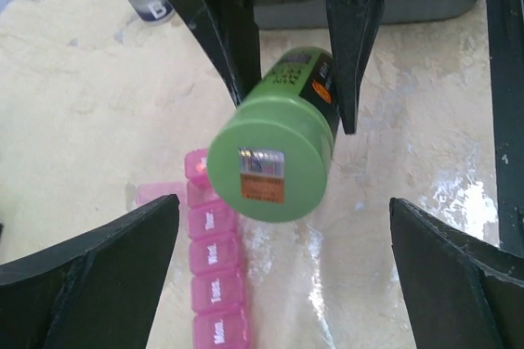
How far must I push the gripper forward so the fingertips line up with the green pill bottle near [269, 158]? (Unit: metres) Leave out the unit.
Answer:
0.010
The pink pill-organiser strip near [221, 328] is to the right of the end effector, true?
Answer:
no
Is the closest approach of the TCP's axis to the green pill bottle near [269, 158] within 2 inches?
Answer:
yes
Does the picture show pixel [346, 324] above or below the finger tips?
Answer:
below
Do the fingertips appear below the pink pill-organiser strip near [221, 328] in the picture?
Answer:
no
